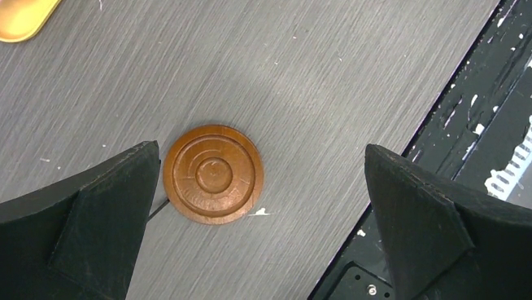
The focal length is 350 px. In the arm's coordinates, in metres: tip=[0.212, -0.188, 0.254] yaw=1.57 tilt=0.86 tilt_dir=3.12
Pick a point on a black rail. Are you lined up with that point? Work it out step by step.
Black rail: pixel (508, 72)
Going straight down, the gripper lands at: (259, 119)
Error right in the image ≈ 0.282 m
Error up in the image ≈ 0.053 m
Image right, in the arm's axes = (cos(yaw), sin(yaw)) = (cos(1.57), sin(1.57)) = (0.001, 1.000)
Image up, in the arm's axes = (-sin(yaw), cos(yaw)) = (-1.000, 0.001)
Move = error right * image right + error up * image up = 0.282 * (0.001, 1.000) + 0.053 * (-1.000, 0.001) = (-0.053, 0.282) m
Target = tip + move = (0.212, -0.188) + (-0.053, 0.282) = (0.159, 0.094) m
Length of the move = sqrt((-0.053)^2 + 0.282^2) = 0.287 m
Lined up (within 0.02 m)? 0.287 >= 0.02, so no
